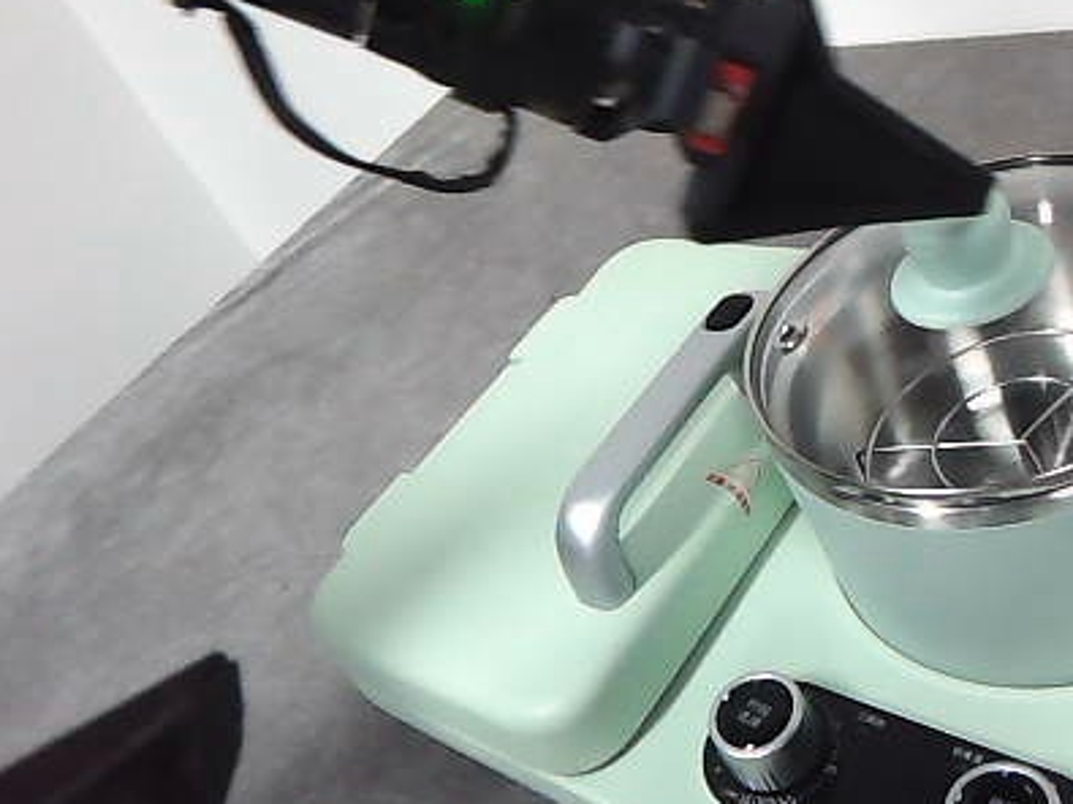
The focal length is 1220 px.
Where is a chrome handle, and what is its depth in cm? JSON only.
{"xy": [590, 514], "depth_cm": 43.6}
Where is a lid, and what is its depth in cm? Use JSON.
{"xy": [1017, 378], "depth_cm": 38.0}
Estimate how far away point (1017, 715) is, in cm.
38.7
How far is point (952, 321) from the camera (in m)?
0.368
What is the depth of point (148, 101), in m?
1.398
